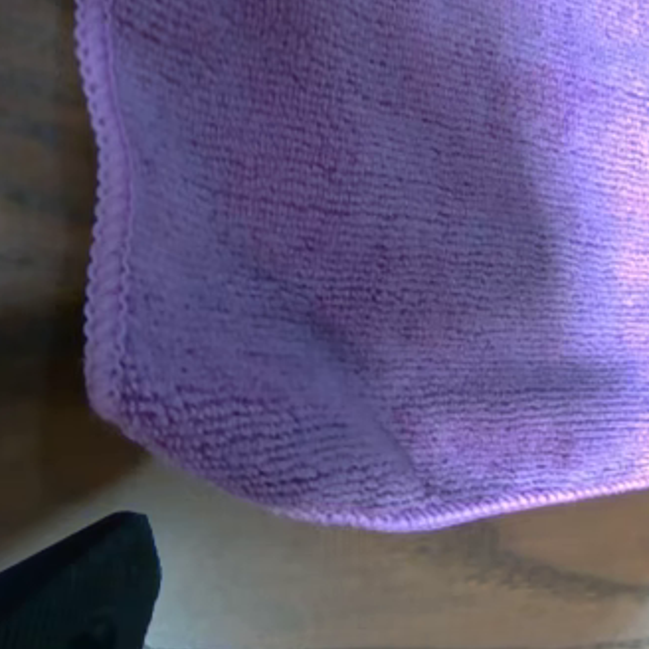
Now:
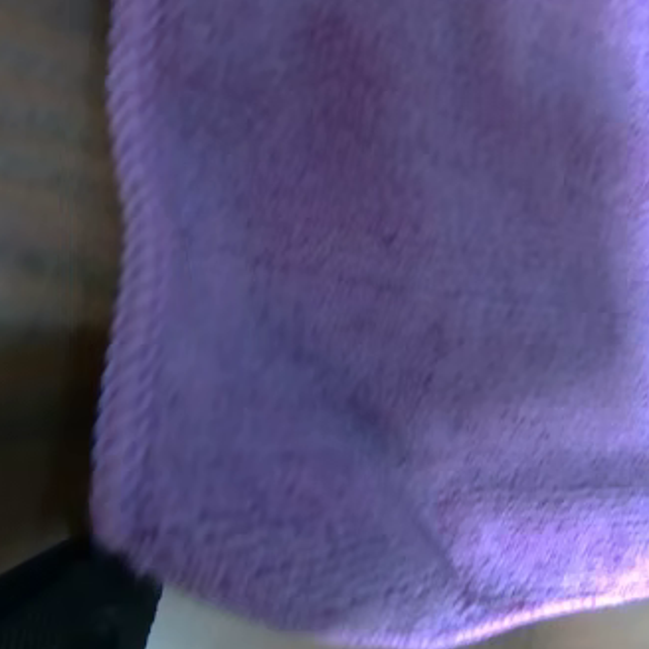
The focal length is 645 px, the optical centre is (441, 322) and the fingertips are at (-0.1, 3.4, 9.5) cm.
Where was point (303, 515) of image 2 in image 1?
[269, 398]
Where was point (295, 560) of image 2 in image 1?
[264, 433]
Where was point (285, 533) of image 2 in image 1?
[254, 410]
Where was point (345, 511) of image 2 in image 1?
[306, 400]
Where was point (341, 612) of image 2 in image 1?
[309, 481]
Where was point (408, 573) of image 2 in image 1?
[369, 456]
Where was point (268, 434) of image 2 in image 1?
[234, 334]
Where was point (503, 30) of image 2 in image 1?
out of view
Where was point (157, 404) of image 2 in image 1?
[134, 294]
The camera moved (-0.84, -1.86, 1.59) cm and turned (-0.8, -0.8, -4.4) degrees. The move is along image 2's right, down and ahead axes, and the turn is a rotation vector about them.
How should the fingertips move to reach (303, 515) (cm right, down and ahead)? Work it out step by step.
In image 1: (269, 398)
Lens distortion: small
With the camera's turn undone = (269, 398) rotated by (0.8, 0.8, 4.4) degrees = (274, 376)
Parallax in y = 376 − 515 = -139 px
Pixels from centre = 376 − 322 = 54 px
Depth = (focal length × move down − pixels from centre × move ahead) / parallax = (645 × (-1.86) − 54 × 1.59) / (-139) = (-1199.7 − 85.86) / (-139) = -1285.56 / (-139) = 9.2 cm
Right of the camera = (x − centre x) × depth / focal length = (303 − 441) × 9.2 / 645 = -2.0 cm
Down from the camera = (y − centre y) × depth / focal length = (515 − 322) × 9.2 / 645 = 2.8 cm
From the fingertips = (right, down, depth) − fingertips = (-2.0, 2.8, 9.2) − (-0.1, 3.4, 9.5) = (-1.9, -0.6, -0.3) cm
Would closing now pinch that exact spot? yes
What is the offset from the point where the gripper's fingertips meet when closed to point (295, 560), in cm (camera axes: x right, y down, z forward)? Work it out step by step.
In image 1: (264, 433)
Lens distortion: small
With the camera's turn undone = (264, 433) rotated by (0.8, 0.8, 4.4) degrees = (266, 410)
Parallax in y = 410 − 560 = -150 px
Pixels from centre = 410 − 322 = 88 px
Depth = (focal length × move down − pixels from centre × move ahead) / parallax = (645 × (-1.86) − 88 × 1.59) / (-150) = (-1199.7 − 139.92) / (-150) = -1339.62 / (-150) = 8.9 cm
Right of the camera = (x − centre x) × depth / focal length = (295 − 441) × 8.9 / 645 = -2.0 cm
Down from the camera = (y − centre y) × depth / focal length = (560 − 322) × 8.9 / 645 = 3.3 cm
From the fingertips = (right, down, depth) − fingertips = (-2.0, 3.3, 8.9) − (-0.1, 3.4, 9.5) = (-1.9, -0.1, -0.6) cm
Would closing now pinch that exact spot? yes
